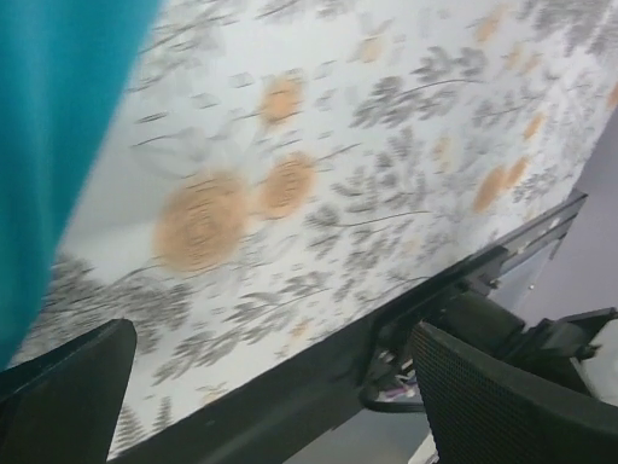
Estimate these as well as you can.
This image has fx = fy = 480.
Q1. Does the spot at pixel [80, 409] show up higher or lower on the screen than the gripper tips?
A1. lower

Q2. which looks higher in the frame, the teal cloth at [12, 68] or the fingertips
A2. the teal cloth at [12, 68]

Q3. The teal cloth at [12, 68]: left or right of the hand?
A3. left

